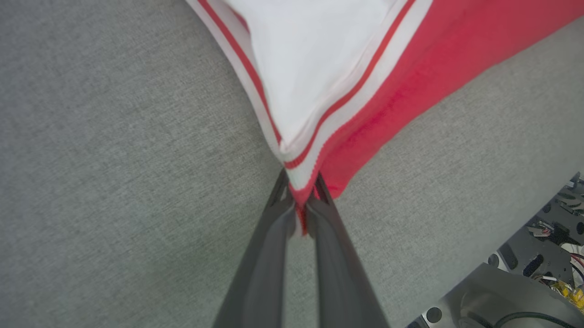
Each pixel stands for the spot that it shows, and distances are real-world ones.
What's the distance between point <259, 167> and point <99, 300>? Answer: Around 10.9 centimetres, point to point.
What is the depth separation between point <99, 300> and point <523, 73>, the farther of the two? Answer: My estimate is 4.2 centimetres.
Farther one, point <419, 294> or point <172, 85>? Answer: That's point <419, 294>.
